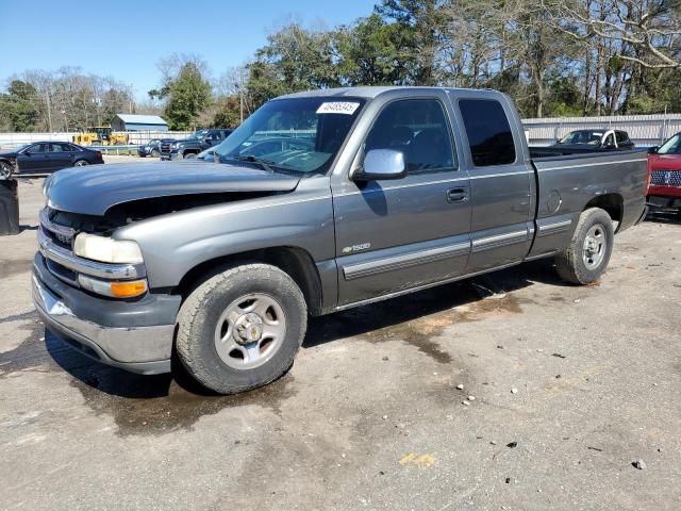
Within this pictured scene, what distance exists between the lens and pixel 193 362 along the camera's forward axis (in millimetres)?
3334

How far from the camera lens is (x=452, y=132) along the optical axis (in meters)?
4.52

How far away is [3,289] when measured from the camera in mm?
6172

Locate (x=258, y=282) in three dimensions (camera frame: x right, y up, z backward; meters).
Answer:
(-0.51, -0.17, -3.48)

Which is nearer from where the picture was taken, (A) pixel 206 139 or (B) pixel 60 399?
(B) pixel 60 399

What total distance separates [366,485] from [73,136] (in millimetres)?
62484

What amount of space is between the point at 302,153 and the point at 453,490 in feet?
8.07

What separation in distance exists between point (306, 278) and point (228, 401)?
3.10 ft

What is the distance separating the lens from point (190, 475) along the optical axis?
9.21 ft

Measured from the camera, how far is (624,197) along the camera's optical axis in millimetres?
6109

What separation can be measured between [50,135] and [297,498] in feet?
206

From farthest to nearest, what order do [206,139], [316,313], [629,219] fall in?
[206,139] > [629,219] > [316,313]

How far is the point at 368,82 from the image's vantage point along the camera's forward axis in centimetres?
4809

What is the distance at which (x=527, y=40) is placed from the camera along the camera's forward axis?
3253 centimetres

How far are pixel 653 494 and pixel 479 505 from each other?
2.79 feet

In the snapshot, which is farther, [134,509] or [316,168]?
[316,168]

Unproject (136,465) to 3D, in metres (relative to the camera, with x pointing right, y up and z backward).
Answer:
(-1.04, -1.07, -2.88)

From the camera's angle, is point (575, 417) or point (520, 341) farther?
point (520, 341)

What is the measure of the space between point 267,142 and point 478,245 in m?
1.91

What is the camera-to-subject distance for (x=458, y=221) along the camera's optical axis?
450cm

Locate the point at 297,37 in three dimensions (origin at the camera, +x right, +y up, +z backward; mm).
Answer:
(-4114, 20773, -53875)

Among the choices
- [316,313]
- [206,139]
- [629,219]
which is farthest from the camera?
[206,139]

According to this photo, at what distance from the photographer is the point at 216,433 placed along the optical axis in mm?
3182
